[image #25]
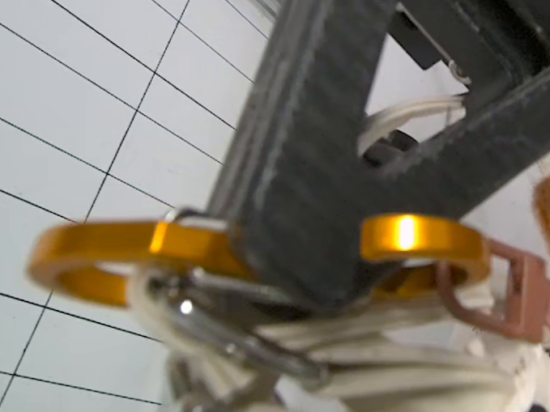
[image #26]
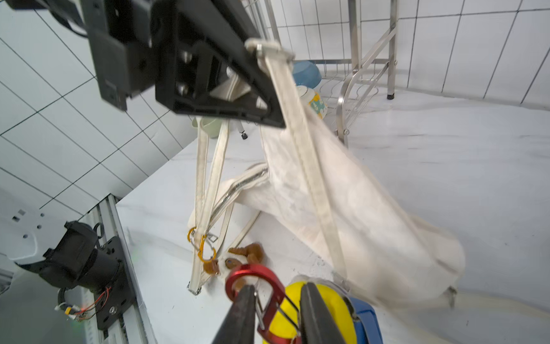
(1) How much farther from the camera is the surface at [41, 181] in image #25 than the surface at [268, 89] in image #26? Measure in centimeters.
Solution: 50.7
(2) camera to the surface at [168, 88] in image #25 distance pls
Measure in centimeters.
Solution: 72.3
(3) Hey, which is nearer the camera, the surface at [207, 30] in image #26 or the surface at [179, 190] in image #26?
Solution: surface at [207, 30] in image #26
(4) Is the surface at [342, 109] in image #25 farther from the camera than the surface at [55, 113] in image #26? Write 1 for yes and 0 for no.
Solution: 0
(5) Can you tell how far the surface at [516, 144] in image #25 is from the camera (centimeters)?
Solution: 7.7
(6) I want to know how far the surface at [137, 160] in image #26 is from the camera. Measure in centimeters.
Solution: 68.4
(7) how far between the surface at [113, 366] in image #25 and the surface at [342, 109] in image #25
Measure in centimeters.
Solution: 62.7
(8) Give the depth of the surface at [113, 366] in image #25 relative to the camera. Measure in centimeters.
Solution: 65.9
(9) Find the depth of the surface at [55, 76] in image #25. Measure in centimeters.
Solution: 64.1
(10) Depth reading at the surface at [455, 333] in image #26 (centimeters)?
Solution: 23.7
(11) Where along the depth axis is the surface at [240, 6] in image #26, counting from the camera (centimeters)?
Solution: 13.1
